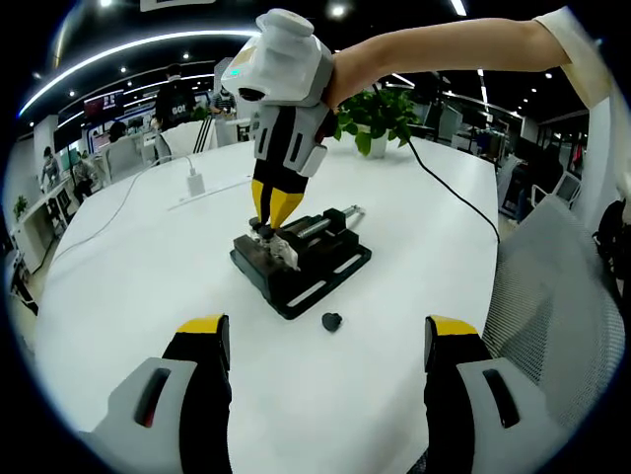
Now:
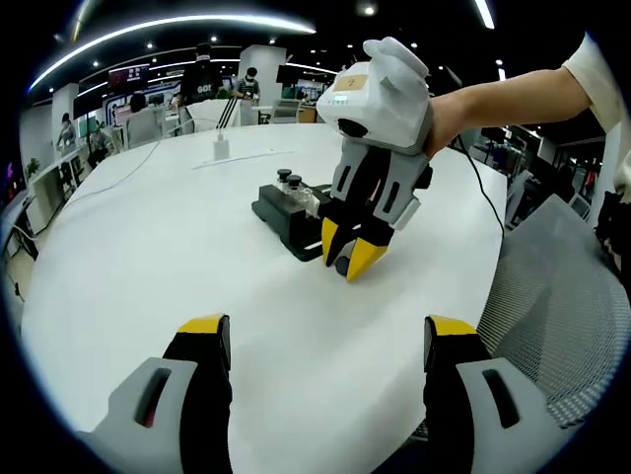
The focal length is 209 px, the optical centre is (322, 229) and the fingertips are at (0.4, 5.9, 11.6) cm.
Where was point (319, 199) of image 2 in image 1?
[296, 251]
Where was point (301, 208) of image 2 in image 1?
[278, 267]
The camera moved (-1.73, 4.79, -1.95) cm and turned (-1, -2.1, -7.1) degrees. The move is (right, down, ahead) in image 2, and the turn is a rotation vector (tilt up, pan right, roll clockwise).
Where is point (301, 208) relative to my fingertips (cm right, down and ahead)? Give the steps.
In image 1: (278, 267)
Lens distortion: small
Corrected for the turn = (278, 267) rotated by (1, 2.1, 7.1) degrees = (282, 258)
Shift in y = 258 - 208 = 50 px
Pixels from centre = 258 - 229 = 29 px
Depth = (focal length · move down - pixels from centre · move ahead) / shift = (209 · 4.79 - 29 · (-1.95)) / 50 = (1001.11 - (-56.55)) / 50 = 1057.66 / 50 = 21.2 cm
Right of the camera = (x - centre x) · depth / focal length = (301 - 322) · 21.2 / 209 = -2.1 cm
Down from the camera = (y - centre y) · depth / focal length = (208 - 229) · 21.2 / 209 = -2.1 cm
Offset = (right, down, depth) - fingertips = (-2.1, -2.1, 21.2) - (0.4, 5.9, 11.6) = (-2.5, -8.0, 9.6) cm
Between the fingers? no
